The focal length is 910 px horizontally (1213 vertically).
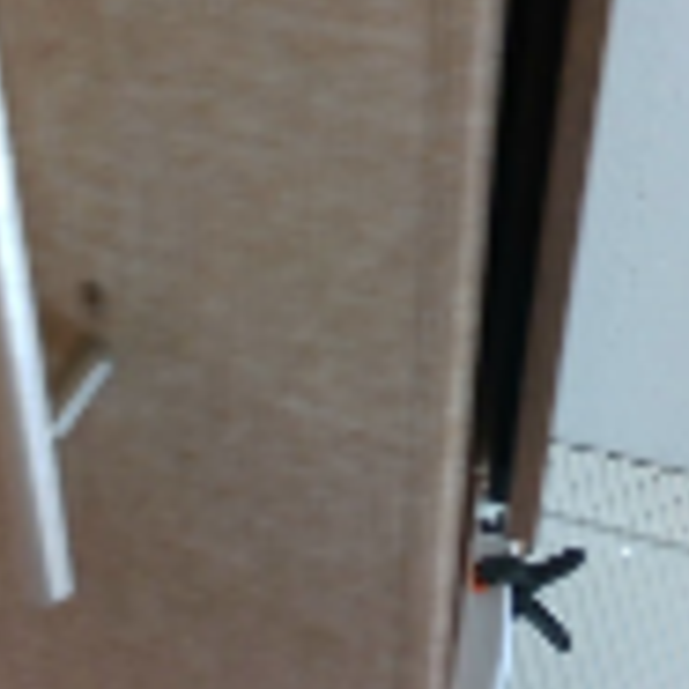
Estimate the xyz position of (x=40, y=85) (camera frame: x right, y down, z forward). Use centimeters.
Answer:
(-7.1, -4.6, 21.1)

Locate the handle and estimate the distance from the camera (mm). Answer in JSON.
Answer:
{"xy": [3, 218], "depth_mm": 193}

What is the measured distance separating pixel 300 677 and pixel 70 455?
82mm

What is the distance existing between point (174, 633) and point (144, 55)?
0.450 feet

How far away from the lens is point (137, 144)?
211 millimetres

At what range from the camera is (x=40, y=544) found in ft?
0.75

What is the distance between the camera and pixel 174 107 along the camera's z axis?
0.20m

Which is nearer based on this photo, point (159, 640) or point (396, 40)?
point (396, 40)

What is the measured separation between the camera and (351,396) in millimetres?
223

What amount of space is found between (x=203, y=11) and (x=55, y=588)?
11.8 centimetres

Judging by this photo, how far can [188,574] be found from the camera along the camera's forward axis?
10.44 inches

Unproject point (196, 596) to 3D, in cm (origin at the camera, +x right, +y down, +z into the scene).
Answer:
(-4.3, 5.5, 26.8)

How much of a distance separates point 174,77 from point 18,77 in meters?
0.04

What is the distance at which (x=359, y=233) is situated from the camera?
0.20 m

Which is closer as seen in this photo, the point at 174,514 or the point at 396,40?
the point at 396,40

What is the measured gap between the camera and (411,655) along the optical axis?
9.94 inches

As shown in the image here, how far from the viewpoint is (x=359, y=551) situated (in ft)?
0.80
